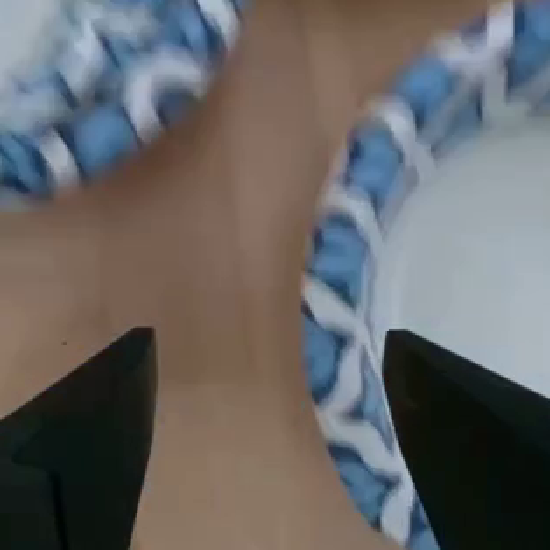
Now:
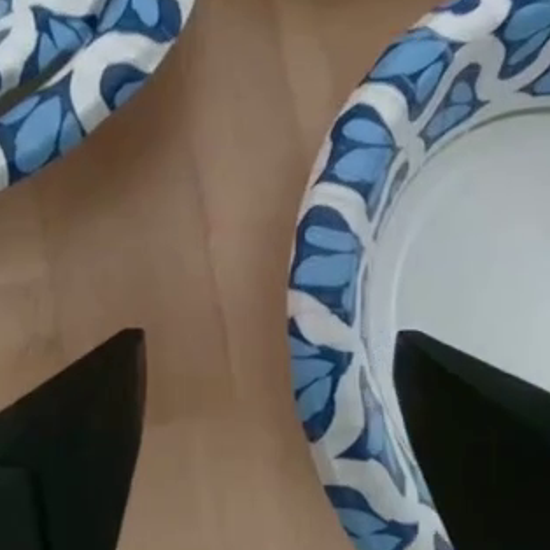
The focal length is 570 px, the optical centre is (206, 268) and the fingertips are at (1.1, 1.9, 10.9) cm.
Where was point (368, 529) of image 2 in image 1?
[360, 478]
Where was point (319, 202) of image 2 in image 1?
[334, 202]
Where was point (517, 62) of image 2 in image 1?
[520, 84]
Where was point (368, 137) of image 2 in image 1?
[380, 148]
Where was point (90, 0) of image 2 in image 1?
[146, 25]
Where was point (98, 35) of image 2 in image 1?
[154, 56]
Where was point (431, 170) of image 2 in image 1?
[438, 177]
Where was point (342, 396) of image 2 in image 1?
[344, 368]
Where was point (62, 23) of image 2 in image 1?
[121, 41]
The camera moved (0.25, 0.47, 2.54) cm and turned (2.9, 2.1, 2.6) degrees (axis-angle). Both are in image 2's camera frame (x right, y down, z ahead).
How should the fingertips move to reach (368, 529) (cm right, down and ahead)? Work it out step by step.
Same point in image 1: (360, 478)
Lens distortion: small
Without the rotation = (360, 478) rotated by (-2.9, -2.1, -2.6) degrees = (351, 502)
Shift in y = 502 - 529 = -27 px
Pixels from centre = 502 - 268 = 234 px
Depth = (focal length × move down - pixels from centre × move ahead) / shift = (570 × 0.47 - 234 × 2.54) / (-27) = (267.9 - 594.36) / (-27) = -326.46 / (-27) = 12.1 cm
Right of the camera = (x - centre x) × depth / focal length = (368 - 206) × 12.1 / 570 = 3.4 cm
Down from the camera = (y - centre y) × depth / focal length = (529 - 268) × 12.1 / 570 = 5.5 cm
From the fingertips = (right, down, depth) - fingertips = (3.4, 5.5, 12.1) - (1.1, 1.9, 10.9) = (2.3, 3.6, 1.2) cm
Would closing now pinch that exact spot? no
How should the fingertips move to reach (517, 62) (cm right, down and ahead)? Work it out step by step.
Same point in image 1: (520, 84)
Lens distortion: small
Without the rotation = (520, 84) rotated by (-2.9, -2.1, -2.6) degrees = (481, 105)
Shift in y = 105 - 62 = 43 px
Pixels from centre = 105 - 268 = -163 px
Depth = (focal length × move down - pixels from centre × move ahead) / shift = (570 × 0.47 - (-163) × 2.54) / 43 = (267.9 - (-414.02)) / 43 = 681.92 / 43 = 15.9 cm
Right of the camera = (x - centre x) × depth / focal length = (517 - 206) × 15.9 / 570 = 8.7 cm
Down from the camera = (y - centre y) × depth / focal length = (62 - 268) × 15.9 / 570 = -5.7 cm
From the fingertips = (right, down, depth) - fingertips = (8.7, -5.7, 15.9) - (1.1, 1.9, 10.9) = (7.6, -7.6, 5.0) cm
Would closing now pinch that exact spot? no
